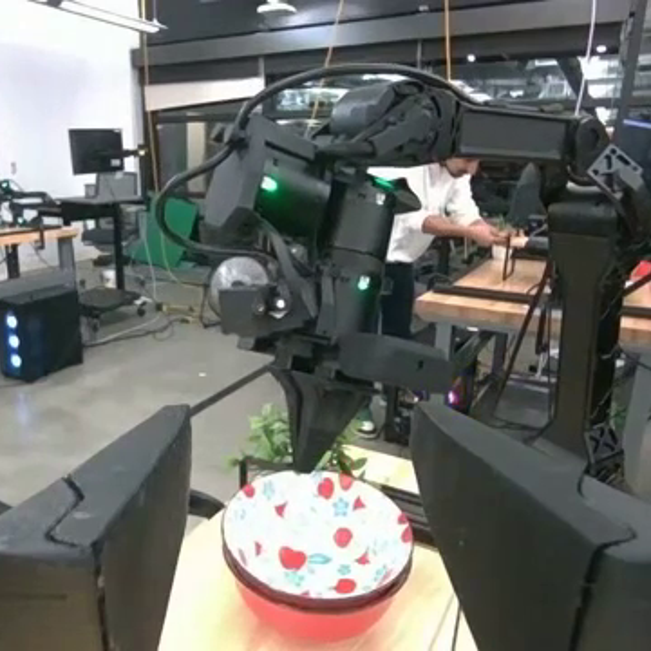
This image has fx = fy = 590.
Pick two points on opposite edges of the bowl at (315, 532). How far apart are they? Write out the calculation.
Physical size ≈ 11.2 cm
Edges: (225, 556), (411, 556)
Apparent size = 411 - 225 = 186 px
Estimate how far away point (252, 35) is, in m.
4.475
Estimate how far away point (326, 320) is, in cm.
38.6
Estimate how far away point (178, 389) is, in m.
3.298
